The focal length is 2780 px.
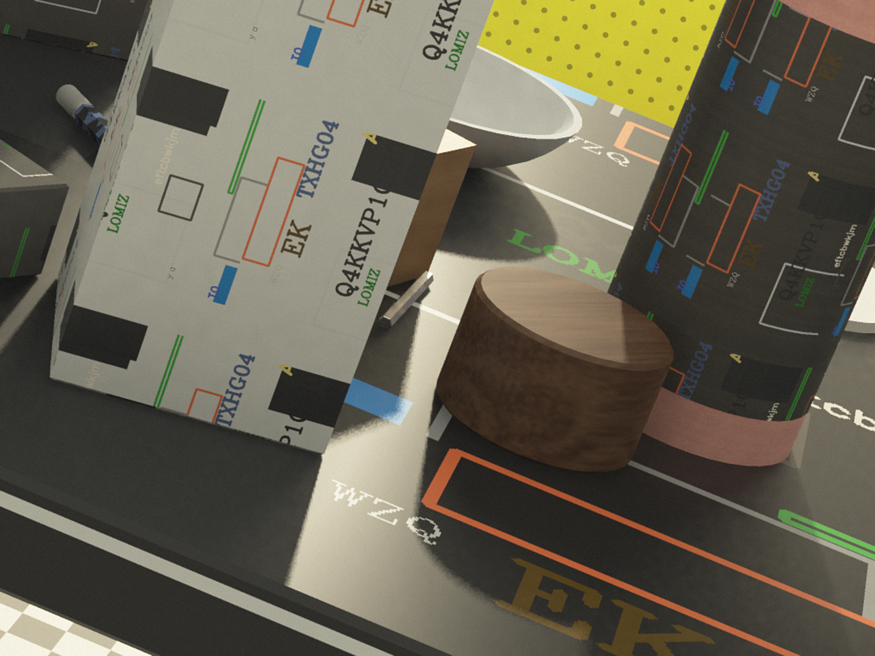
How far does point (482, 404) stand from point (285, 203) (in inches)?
3.95

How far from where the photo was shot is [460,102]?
1005 millimetres

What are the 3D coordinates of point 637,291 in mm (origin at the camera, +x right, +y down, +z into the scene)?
(57, -10, 794)

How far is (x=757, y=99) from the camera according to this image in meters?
0.762

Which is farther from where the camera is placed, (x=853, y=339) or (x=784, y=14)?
(x=853, y=339)

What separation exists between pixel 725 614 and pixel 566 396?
0.249ft

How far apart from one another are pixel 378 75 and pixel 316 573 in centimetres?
12.0

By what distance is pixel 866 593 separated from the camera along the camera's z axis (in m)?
0.746

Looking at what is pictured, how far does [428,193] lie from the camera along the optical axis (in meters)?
0.823

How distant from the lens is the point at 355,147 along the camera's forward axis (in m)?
0.671

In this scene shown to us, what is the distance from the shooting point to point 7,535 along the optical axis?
2.100 feet

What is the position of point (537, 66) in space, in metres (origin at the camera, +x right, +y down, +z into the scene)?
(0.109, -0.287, 3.048)

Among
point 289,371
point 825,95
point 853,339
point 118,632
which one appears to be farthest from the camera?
point 853,339

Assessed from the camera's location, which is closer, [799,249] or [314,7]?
[314,7]

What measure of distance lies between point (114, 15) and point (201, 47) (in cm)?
27.8

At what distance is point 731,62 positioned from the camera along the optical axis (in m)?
0.769

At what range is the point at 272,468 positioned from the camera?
687mm

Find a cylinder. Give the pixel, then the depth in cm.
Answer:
(554, 370), 73.6 cm
